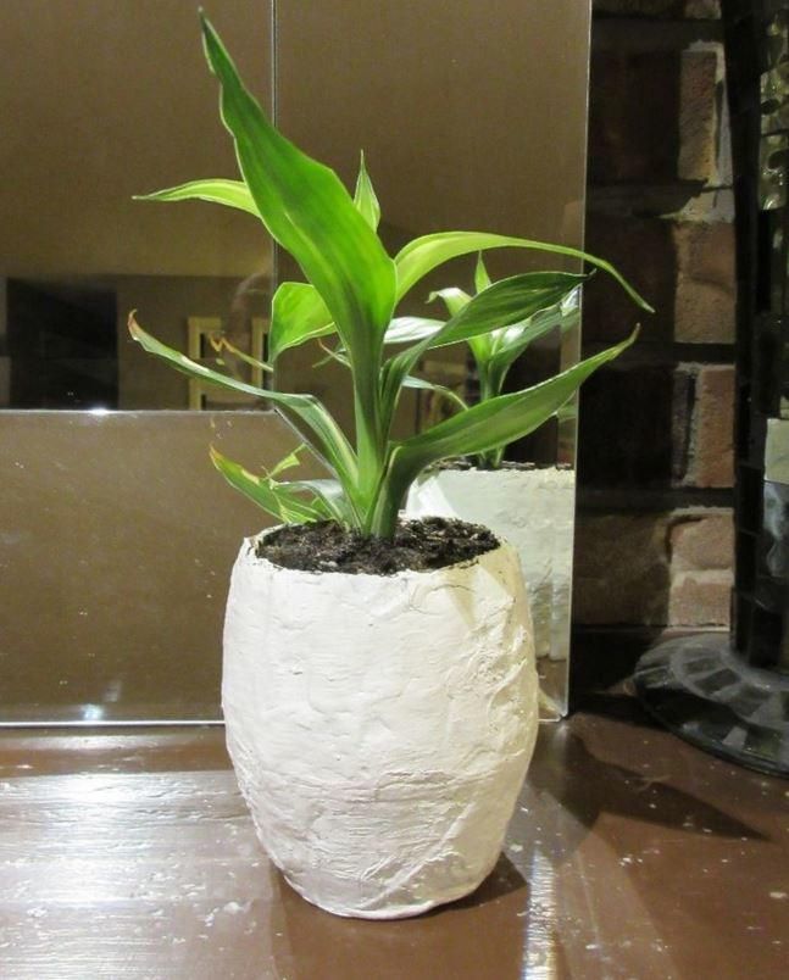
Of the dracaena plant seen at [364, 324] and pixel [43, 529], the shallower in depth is the dracaena plant seen at [364, 324].
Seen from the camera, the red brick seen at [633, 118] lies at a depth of 772 mm.
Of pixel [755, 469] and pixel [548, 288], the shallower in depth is pixel [548, 288].
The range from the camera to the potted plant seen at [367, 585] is 485 mm.
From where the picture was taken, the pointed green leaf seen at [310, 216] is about 449 mm away.
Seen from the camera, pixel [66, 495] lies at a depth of 692 mm.
